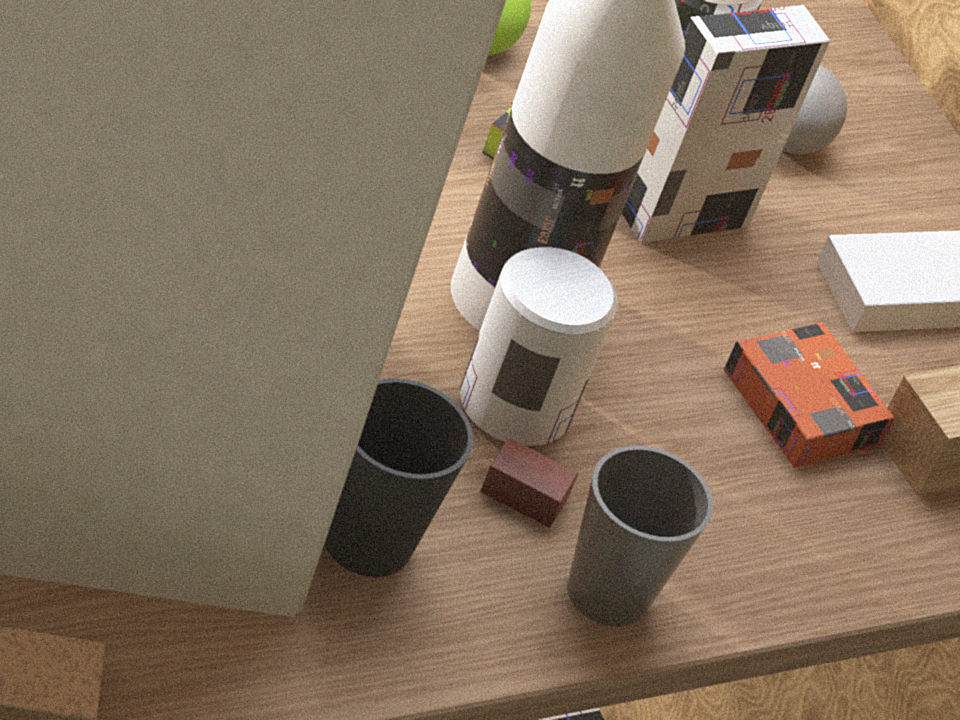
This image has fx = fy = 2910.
Hey, which is nearer the camera, the box seen at (724, 122) or the cup seen at (389, 498)? -> cup
Can you estimate how long the cup seen at (389, 498) is? Give it in meters. Digits only. -> 0.12
Teleop here, how wide is the cup seen at (389, 498) so I can set the jaws? Give it in meters. Digits only. -> 0.06
What would you say the width of the block seen at (529, 482) is? Give it in meters. Digits only. -> 0.05
